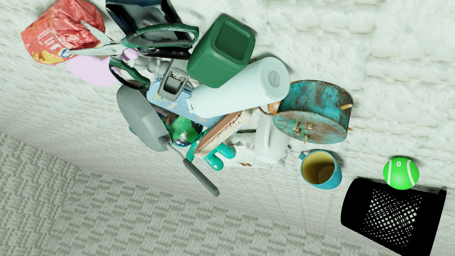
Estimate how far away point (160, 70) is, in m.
0.565
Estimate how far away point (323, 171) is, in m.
0.756
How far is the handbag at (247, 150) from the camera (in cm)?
82.9
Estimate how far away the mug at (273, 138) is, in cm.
64.6
